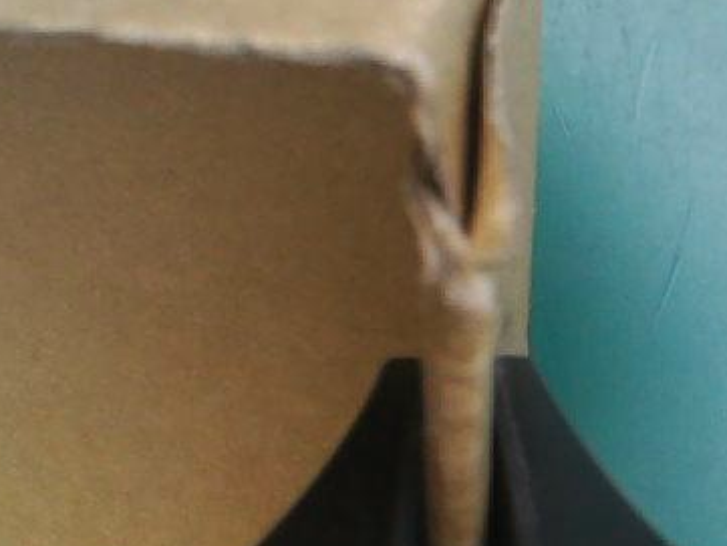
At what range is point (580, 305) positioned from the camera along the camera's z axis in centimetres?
29.7

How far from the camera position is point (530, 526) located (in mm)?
84

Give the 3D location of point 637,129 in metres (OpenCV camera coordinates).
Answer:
(0.082, -0.043, 0.292)

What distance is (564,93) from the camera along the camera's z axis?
29.7cm

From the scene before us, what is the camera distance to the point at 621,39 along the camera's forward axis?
292mm

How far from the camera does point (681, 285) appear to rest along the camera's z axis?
0.951 feet

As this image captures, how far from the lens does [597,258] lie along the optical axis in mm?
296

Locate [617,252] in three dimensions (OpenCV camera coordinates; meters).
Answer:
(0.076, -0.006, 0.294)

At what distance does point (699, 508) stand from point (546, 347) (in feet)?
0.205

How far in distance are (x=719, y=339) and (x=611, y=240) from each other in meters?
0.042

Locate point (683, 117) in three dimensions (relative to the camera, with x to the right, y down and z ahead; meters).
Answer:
(0.095, -0.046, 0.288)

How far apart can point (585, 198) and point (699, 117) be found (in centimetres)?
4.2

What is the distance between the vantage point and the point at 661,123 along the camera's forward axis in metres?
0.290

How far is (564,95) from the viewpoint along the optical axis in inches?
11.68

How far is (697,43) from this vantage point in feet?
0.939
